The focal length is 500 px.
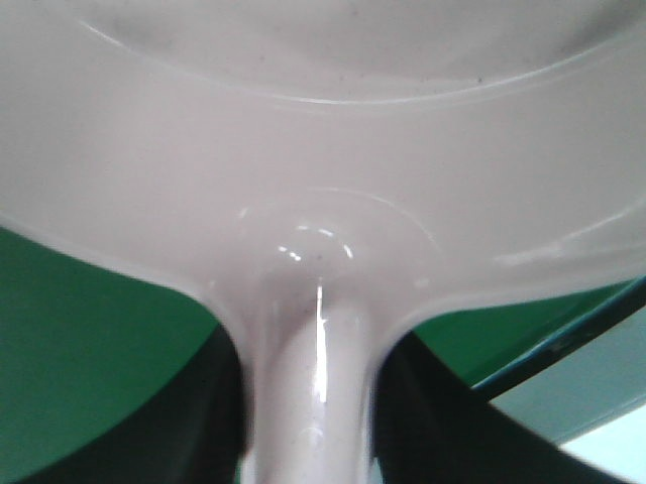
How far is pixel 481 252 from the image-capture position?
11.7cm

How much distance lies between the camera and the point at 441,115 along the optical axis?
13.9 cm

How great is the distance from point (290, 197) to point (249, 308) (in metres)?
0.034

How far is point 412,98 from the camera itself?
0.455ft

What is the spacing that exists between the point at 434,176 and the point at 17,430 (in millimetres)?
335

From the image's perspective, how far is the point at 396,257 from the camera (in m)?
0.117

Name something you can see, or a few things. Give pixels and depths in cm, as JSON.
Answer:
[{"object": "dustpan", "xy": [323, 151], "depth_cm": 13.9}]

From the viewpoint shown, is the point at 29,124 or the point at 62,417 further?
the point at 62,417

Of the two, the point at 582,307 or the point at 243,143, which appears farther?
the point at 582,307

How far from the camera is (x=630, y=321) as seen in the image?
183mm

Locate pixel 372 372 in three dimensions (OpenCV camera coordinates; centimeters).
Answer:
(1.2, 2.8, 9.1)

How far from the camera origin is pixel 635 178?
0.111 meters

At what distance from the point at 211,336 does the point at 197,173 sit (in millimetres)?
48

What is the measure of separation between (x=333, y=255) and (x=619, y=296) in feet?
0.443

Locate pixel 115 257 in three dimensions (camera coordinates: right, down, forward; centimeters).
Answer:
(-5.5, 1.1, 14.4)

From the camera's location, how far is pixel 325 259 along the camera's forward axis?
0.114m

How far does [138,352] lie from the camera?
0.826ft

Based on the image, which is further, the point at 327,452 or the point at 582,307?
the point at 582,307
